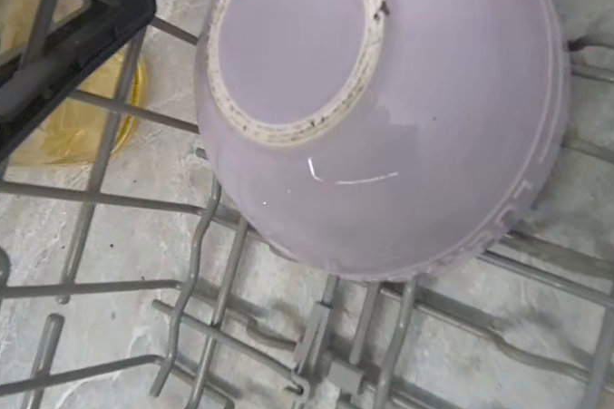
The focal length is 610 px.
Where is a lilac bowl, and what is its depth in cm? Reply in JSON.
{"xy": [384, 53], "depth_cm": 14.1}
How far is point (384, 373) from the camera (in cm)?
20.0
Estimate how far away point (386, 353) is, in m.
0.201
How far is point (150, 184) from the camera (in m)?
0.268
